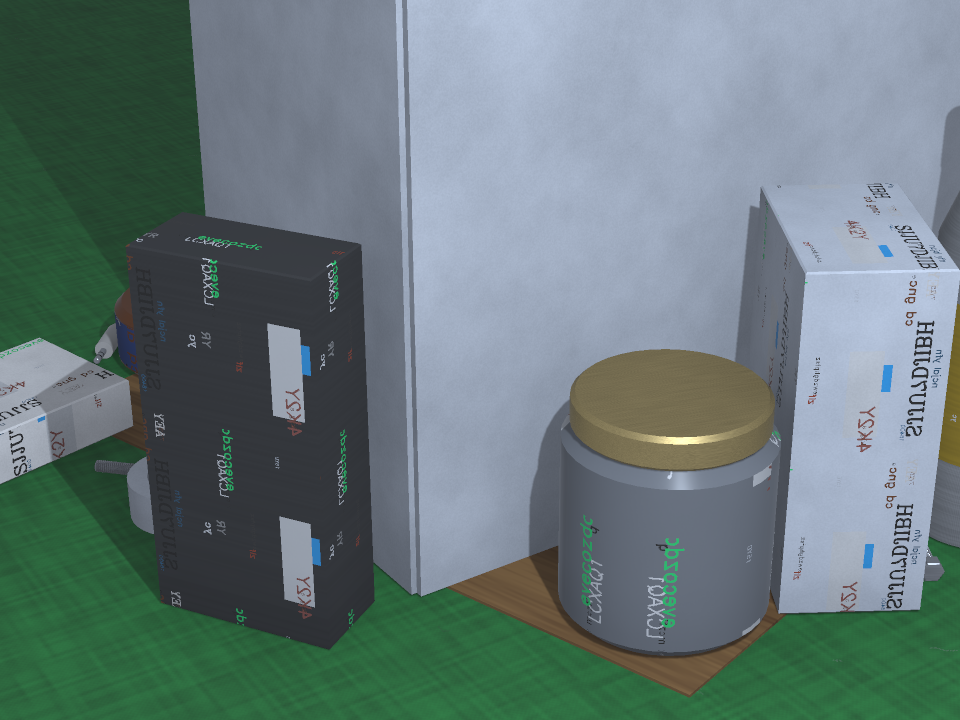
closer to camera (the jar at column 667, row 501 vs the plug at column 106, row 344) - the jar
depth at the box at column 255, row 423 - 27.7 inches
the surface at column 0, row 425 depth - 33.6 inches
